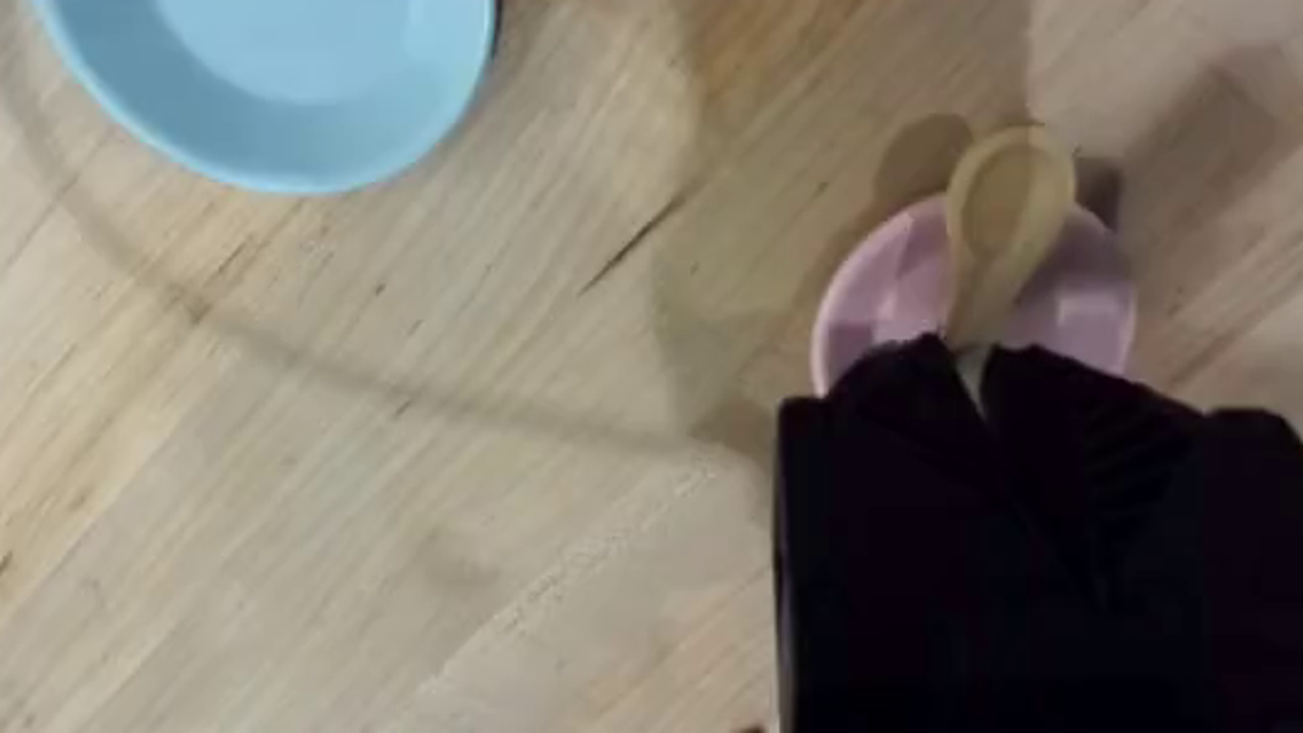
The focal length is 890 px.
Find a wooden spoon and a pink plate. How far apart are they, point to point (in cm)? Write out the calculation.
Wooden spoon: pixel (1004, 217), depth: about 20.7 cm
Pink plate: pixel (869, 291), depth: about 20.7 cm
Offset in the image plane: about 3.6 cm
Depth offset = 20.7 - 20.7 = 0.0 cm
Distance = sqrt(offset in the image plane^2 + depth offset^2) = sqrt(3.6^2 + 0.0^2) = 3.6 cm
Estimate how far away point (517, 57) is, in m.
0.183
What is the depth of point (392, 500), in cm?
22.2
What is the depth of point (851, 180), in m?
0.203
